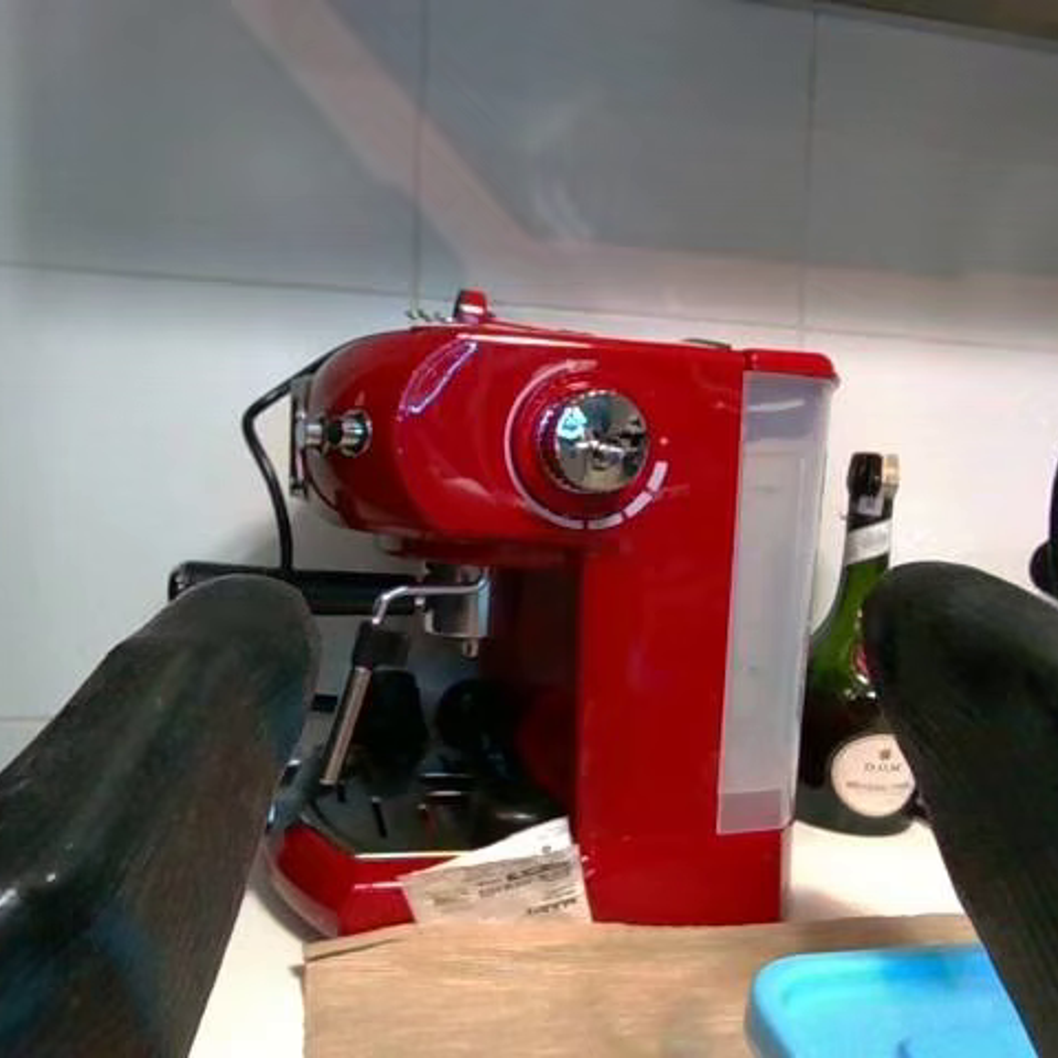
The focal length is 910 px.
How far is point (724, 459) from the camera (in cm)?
40.9
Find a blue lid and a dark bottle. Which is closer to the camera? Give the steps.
Blue lid: at (893, 1001), depth: about 22.2 cm
Dark bottle: at (854, 772), depth: about 54.2 cm
Comparison: 22.2 < 54.2
Closer to the camera: blue lid
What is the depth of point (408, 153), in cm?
58.9
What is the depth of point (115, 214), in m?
0.55
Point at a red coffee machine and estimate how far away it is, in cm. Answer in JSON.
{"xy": [605, 501], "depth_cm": 39.3}
